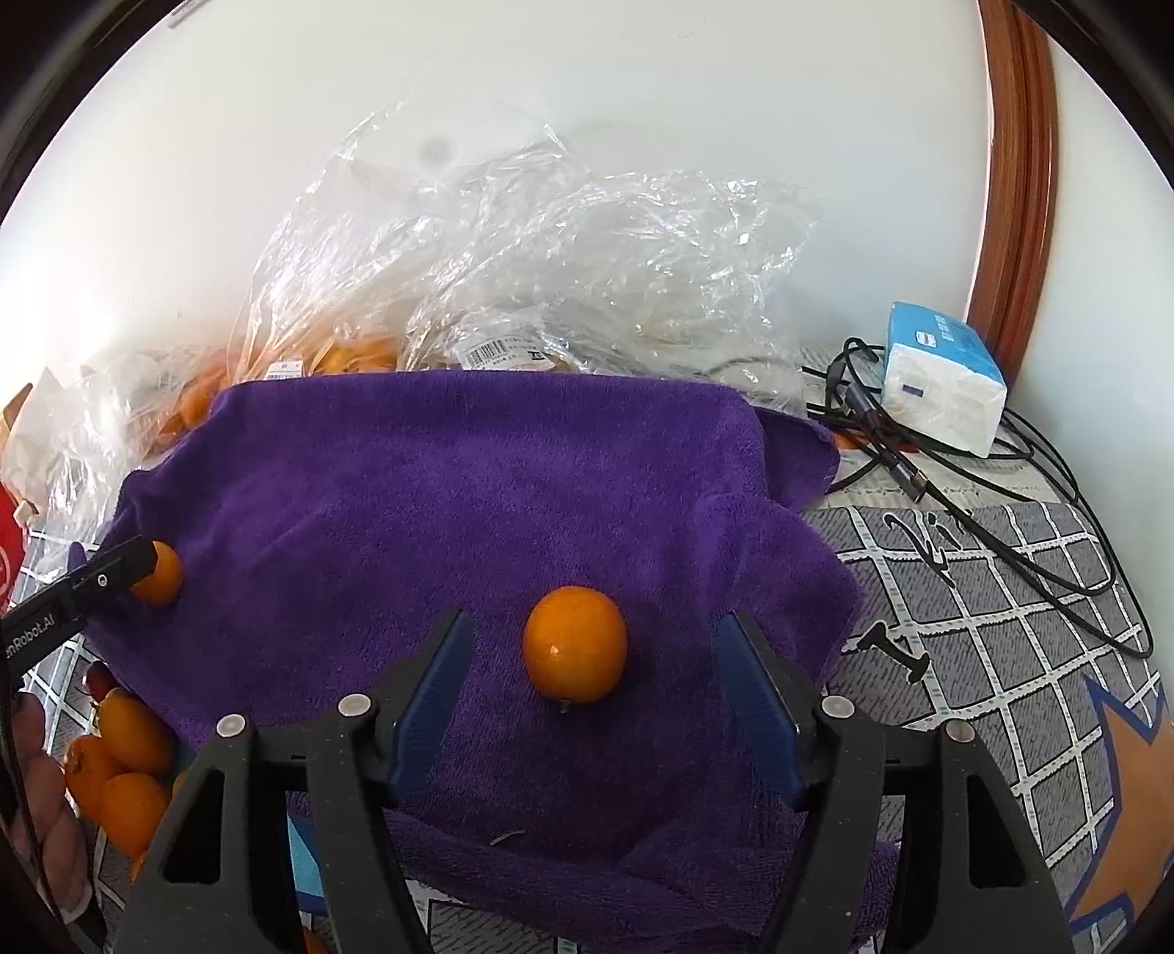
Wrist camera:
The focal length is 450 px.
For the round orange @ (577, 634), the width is 3 centimetres.
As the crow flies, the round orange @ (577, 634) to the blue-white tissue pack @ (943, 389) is 27 centimetres.
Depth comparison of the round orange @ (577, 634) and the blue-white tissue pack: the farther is the blue-white tissue pack.
